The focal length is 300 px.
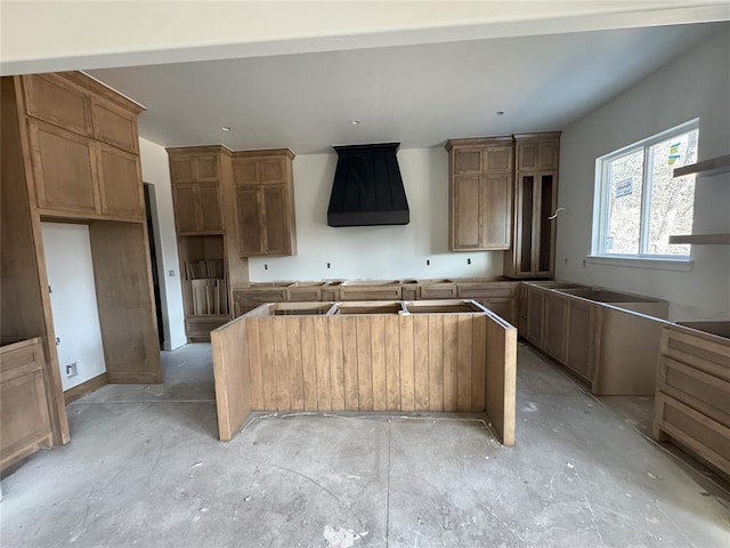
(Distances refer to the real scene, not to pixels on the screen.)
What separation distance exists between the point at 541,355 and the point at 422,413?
2.09 m

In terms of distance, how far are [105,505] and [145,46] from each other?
2.39 m

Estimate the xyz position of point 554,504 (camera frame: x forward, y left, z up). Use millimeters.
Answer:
(1595, -1017, -1231)

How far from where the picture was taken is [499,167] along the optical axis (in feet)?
14.1

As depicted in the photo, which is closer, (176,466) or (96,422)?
(176,466)

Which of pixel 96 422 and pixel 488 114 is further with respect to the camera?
pixel 488 114

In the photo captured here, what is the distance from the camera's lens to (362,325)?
7.95ft

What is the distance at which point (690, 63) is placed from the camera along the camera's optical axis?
92.3 inches

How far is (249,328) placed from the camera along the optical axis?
2506 mm

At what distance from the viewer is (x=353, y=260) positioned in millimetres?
4961

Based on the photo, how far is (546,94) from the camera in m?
3.00

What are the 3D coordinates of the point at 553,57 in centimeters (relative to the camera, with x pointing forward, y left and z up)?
(237, -150, 172)

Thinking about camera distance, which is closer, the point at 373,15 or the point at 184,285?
the point at 373,15

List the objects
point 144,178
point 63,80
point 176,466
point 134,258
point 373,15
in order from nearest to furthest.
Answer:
1. point 373,15
2. point 176,466
3. point 63,80
4. point 134,258
5. point 144,178

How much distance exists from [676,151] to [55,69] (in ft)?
14.4

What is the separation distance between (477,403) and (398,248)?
287 centimetres

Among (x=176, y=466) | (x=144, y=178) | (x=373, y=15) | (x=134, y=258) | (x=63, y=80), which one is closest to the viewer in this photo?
(x=373, y=15)

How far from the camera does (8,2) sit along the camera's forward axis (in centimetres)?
136

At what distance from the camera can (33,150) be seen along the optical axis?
210cm

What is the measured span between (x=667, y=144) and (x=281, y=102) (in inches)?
143

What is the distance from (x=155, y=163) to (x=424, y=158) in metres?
3.88

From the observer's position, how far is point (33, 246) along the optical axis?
206 centimetres

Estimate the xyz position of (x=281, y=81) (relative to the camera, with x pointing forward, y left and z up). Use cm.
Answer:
(261, 73, 168)
